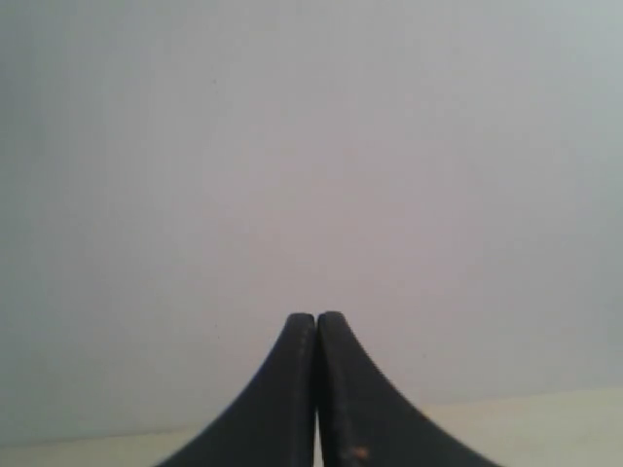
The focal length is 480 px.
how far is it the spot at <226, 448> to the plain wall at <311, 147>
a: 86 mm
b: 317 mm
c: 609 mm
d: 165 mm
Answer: c
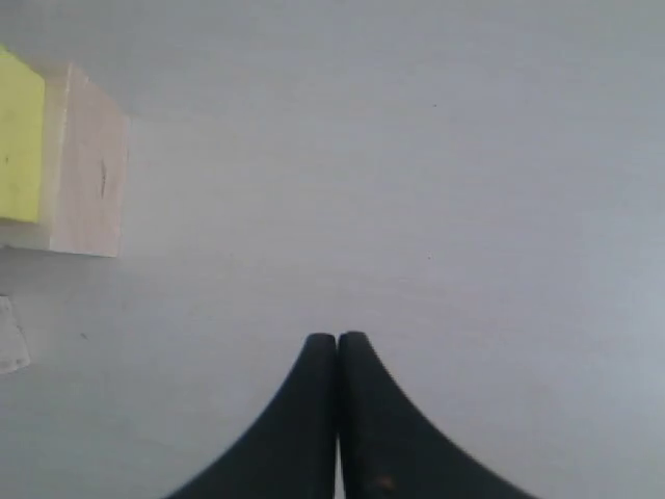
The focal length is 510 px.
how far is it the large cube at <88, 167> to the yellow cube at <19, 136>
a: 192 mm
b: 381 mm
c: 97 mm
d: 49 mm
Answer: d
